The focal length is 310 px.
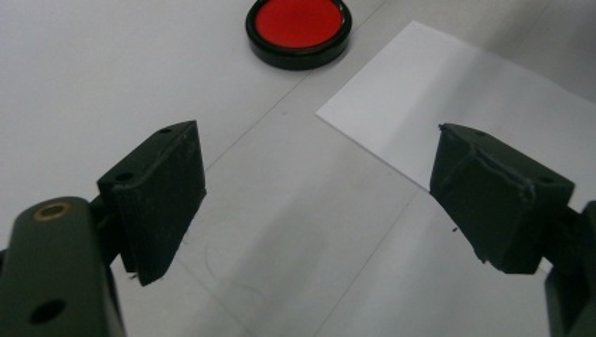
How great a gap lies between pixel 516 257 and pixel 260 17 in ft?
0.62

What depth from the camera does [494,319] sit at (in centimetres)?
12.4

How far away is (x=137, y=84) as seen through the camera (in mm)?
191

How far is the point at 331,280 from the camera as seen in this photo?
0.439ft

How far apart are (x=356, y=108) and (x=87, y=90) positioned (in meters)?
0.17

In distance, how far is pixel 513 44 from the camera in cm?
19.5

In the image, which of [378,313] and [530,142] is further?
[530,142]

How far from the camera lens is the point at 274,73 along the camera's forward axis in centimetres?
19.1

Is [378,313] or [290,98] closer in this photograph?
[378,313]

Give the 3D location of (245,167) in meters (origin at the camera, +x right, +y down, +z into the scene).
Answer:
(-0.027, 0.000, 0.161)

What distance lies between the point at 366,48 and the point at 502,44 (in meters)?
0.09

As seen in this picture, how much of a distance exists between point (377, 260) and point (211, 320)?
0.08 metres

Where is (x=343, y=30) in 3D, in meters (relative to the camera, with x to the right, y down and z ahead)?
(0.029, -0.086, 0.189)

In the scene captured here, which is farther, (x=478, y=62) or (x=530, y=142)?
(x=478, y=62)

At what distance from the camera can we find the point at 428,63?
18.9cm

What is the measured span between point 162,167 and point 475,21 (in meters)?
0.23

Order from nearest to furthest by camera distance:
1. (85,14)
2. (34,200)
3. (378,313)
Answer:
(378,313), (34,200), (85,14)

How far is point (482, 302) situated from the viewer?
0.418 feet

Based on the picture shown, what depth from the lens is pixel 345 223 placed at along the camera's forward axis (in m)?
0.14

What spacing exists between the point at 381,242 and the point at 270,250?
5.1 centimetres

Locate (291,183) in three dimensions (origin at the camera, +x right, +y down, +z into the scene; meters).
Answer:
(-0.002, 0.008, 0.156)

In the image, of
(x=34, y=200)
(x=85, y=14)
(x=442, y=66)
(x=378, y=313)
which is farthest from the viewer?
(x=85, y=14)

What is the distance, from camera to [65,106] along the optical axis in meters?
0.18
